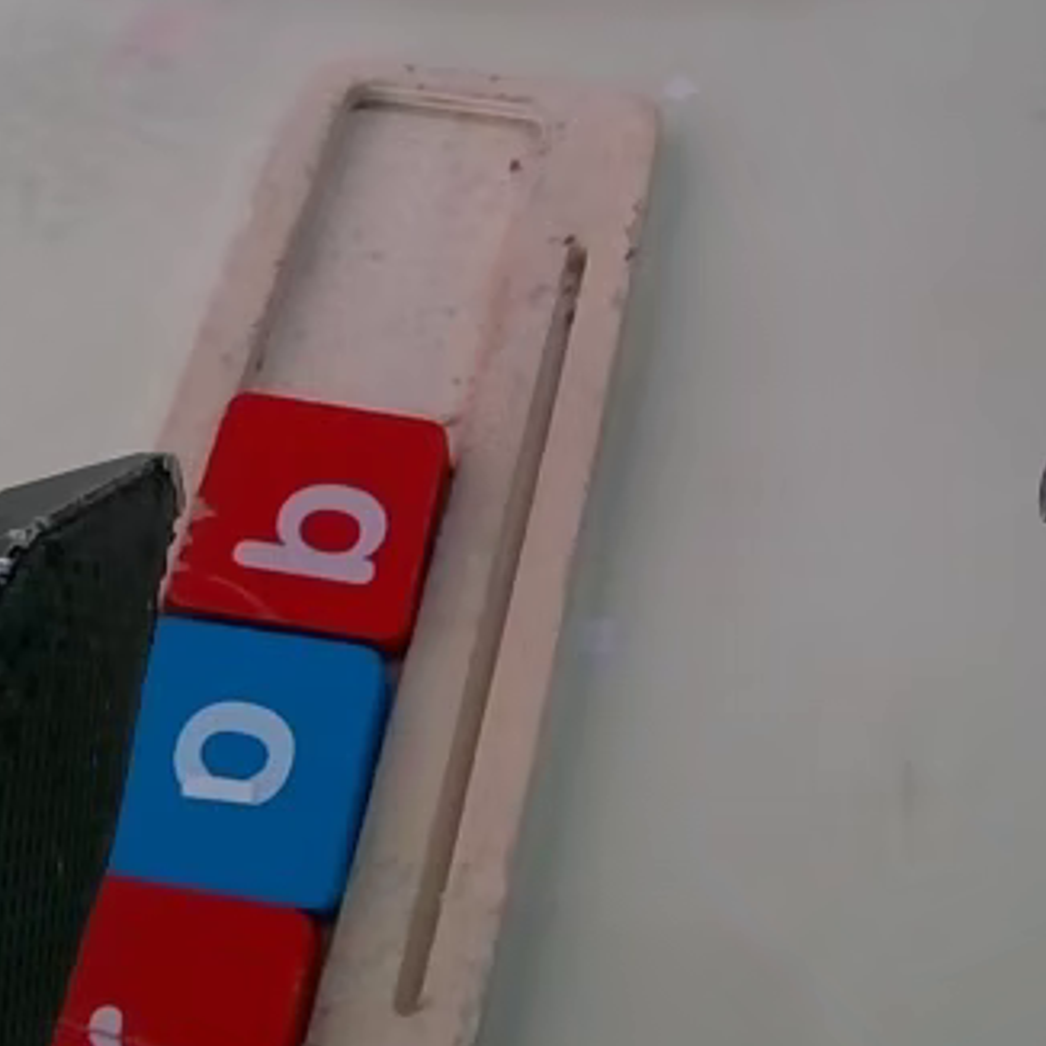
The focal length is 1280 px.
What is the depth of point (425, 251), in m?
0.193
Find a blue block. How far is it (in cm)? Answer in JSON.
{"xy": [255, 752], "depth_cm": 14.9}
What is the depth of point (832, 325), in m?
0.186
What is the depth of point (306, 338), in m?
0.187
